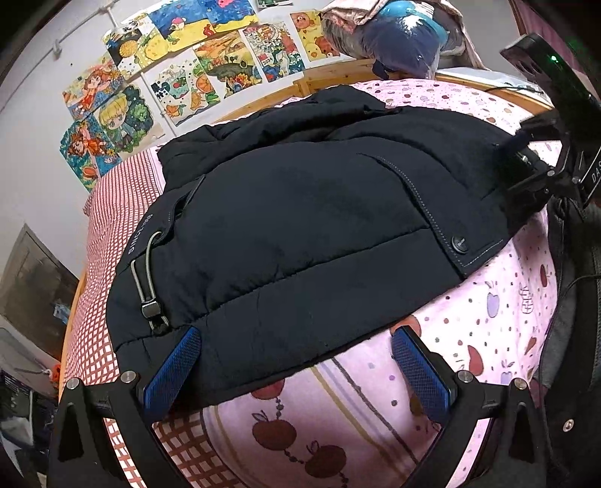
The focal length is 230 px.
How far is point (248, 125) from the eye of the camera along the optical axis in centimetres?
27.9

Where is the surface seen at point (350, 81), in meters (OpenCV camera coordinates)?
(0.232, -0.767, 0.753)

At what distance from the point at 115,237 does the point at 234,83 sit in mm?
1047

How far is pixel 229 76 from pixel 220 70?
59 millimetres

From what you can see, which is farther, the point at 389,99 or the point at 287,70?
the point at 287,70

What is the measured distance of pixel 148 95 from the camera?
28.03 inches

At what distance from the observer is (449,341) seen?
93 mm

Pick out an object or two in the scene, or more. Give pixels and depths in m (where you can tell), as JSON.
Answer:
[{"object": "drawcord toggle", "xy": [150, 300]}, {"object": "black padded jacket", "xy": [300, 210]}, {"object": "pink apple-print bed sheet", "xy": [488, 300]}, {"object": "red checked sheet", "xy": [112, 210], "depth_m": 0.333}]

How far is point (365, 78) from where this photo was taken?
675 millimetres

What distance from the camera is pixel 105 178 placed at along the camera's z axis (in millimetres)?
408

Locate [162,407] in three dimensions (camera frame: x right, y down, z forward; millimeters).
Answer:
(-52, 57, 66)

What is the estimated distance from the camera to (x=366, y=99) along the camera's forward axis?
34.3 cm

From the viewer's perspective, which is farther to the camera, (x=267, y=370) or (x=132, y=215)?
(x=132, y=215)

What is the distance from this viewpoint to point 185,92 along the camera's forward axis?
0.80 meters

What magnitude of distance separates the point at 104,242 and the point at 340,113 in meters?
0.42

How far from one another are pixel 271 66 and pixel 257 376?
1.35 m

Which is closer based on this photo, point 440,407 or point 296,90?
point 440,407

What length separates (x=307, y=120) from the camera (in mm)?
275
